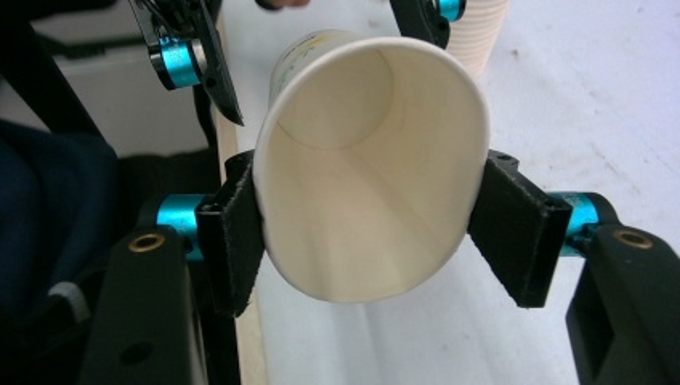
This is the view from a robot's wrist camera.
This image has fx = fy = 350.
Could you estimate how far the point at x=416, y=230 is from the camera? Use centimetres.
11.3 centimetres
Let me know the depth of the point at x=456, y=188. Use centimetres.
10.2 centimetres
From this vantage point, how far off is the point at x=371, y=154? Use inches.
5.7 inches
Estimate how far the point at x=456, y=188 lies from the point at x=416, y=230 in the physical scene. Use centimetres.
2.0 centimetres
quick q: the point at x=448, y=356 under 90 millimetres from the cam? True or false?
False
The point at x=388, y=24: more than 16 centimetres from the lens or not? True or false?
True
